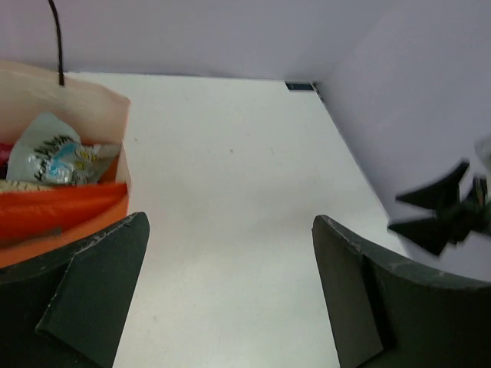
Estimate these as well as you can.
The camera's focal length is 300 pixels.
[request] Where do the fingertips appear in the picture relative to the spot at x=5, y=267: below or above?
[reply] Above
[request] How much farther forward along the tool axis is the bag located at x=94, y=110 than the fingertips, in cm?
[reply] ~17.5cm
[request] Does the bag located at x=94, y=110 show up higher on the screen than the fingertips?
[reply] Yes
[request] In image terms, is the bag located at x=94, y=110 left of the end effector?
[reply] Yes
